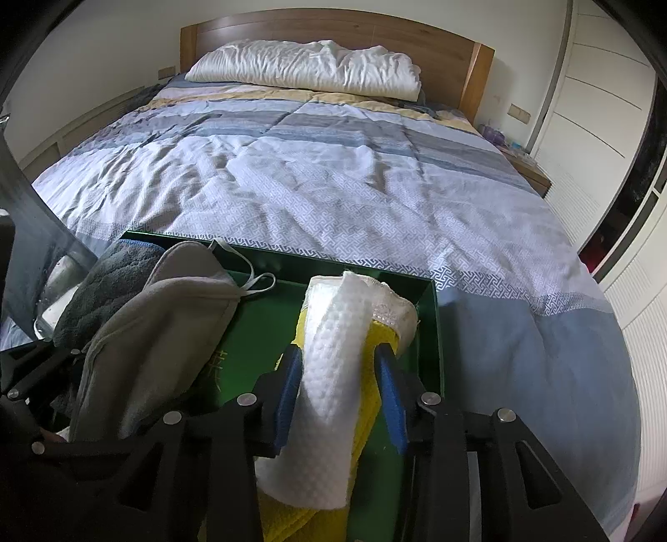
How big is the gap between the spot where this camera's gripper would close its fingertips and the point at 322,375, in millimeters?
29

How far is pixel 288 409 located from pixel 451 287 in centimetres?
19.0

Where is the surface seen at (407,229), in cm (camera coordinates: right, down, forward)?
(7.9, -6.3, 27.5)

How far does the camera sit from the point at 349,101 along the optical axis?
771 millimetres

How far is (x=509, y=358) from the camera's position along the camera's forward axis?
0.593ft

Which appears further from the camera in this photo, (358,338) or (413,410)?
(358,338)

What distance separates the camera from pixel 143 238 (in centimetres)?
18.7

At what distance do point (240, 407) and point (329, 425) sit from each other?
3.8 centimetres

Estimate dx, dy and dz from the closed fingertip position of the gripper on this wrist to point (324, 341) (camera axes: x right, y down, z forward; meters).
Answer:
(-0.006, -0.014, -0.021)

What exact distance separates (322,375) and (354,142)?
473mm

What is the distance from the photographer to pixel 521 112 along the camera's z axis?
3.305ft

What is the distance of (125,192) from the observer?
0.914 feet

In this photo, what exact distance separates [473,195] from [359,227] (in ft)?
0.81

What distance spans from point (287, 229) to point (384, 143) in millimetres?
351

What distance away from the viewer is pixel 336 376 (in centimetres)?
10.1

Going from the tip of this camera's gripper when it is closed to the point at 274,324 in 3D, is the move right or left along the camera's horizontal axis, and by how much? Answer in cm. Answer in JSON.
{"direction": "left", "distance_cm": 4.7}

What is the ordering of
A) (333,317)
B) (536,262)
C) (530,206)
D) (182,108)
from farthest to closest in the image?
(182,108), (530,206), (536,262), (333,317)

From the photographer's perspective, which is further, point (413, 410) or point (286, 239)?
point (286, 239)

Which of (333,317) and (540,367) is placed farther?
(540,367)

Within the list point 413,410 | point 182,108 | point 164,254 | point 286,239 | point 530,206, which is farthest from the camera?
point 182,108

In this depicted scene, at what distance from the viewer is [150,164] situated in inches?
13.29

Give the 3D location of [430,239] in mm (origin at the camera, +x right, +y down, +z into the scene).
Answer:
(104, -52, 269)

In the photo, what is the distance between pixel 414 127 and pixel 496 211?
429 millimetres

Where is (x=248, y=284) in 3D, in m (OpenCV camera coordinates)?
(-0.071, -0.002, 0.205)

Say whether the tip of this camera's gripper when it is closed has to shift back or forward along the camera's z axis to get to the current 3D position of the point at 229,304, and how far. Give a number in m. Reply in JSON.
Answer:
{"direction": "forward", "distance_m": 0.052}

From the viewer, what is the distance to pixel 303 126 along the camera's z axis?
501 millimetres

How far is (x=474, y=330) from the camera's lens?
0.19 m
